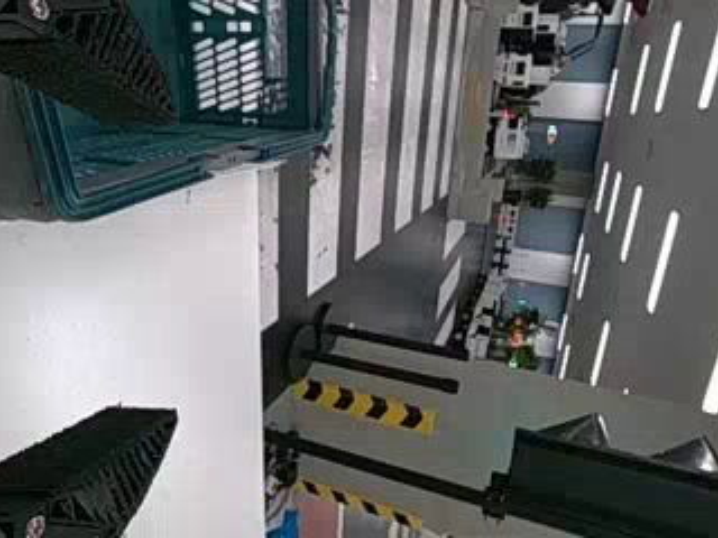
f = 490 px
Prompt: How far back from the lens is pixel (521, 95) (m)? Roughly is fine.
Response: 9.55 m

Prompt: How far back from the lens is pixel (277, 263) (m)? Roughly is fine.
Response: 2.34 m

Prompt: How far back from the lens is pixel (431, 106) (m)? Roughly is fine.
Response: 4.73 m

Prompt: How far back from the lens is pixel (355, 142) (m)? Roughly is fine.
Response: 3.02 m

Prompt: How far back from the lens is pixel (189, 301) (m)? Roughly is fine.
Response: 0.56 m

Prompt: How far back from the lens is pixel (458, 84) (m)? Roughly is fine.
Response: 5.85 m

